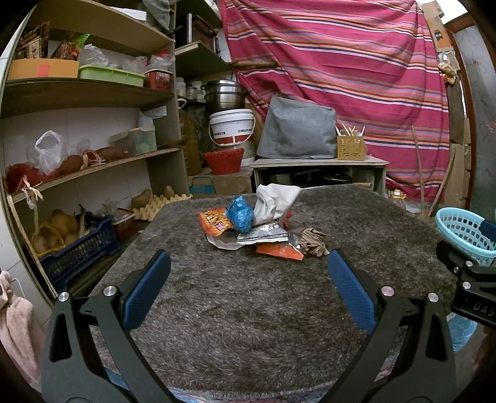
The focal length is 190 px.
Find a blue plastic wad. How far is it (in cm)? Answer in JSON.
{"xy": [240, 214], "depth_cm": 32.0}
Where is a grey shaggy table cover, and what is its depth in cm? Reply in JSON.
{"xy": [248, 294], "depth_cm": 24.6}
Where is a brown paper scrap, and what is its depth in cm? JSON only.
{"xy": [313, 242], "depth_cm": 29.7}
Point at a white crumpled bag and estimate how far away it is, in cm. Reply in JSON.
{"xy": [274, 201], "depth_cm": 33.9}
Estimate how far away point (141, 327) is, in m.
0.185
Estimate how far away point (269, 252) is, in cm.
32.2
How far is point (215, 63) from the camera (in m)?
1.087
